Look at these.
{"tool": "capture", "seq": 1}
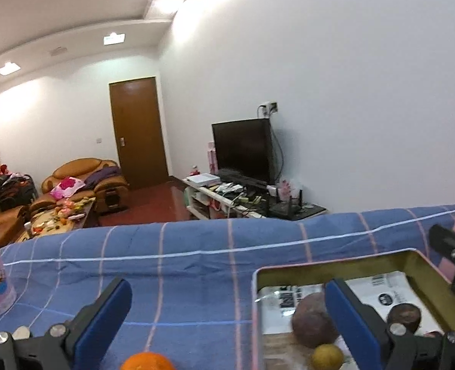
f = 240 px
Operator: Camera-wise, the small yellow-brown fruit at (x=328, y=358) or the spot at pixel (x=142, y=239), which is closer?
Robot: the small yellow-brown fruit at (x=328, y=358)
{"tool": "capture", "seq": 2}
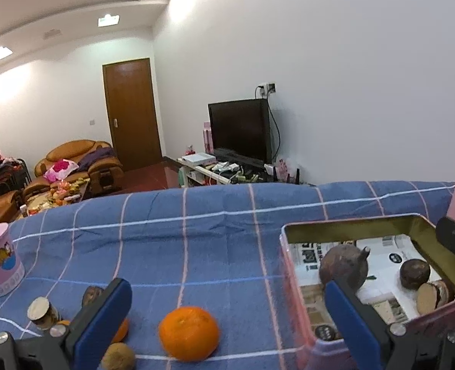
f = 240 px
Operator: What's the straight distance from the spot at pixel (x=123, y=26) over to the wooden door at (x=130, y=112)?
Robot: 68.5 inches
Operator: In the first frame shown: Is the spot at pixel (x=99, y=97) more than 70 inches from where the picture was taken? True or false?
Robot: true
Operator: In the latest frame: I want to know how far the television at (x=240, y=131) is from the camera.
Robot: 69.4 inches
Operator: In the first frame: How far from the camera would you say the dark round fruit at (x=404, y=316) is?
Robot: 5.6 inches
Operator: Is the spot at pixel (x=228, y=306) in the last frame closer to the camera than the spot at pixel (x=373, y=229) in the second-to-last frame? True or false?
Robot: true
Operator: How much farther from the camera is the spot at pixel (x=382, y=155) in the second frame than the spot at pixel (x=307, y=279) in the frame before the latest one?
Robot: 29.3 inches
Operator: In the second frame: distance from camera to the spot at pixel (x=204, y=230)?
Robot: 11.1 inches
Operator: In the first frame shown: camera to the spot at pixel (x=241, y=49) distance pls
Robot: 69.0 inches
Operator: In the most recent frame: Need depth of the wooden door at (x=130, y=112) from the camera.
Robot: 154.4 inches
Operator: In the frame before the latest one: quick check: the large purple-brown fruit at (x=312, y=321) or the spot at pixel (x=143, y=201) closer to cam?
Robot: the large purple-brown fruit at (x=312, y=321)
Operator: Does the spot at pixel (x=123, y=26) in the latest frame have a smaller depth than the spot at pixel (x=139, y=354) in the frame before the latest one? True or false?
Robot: false
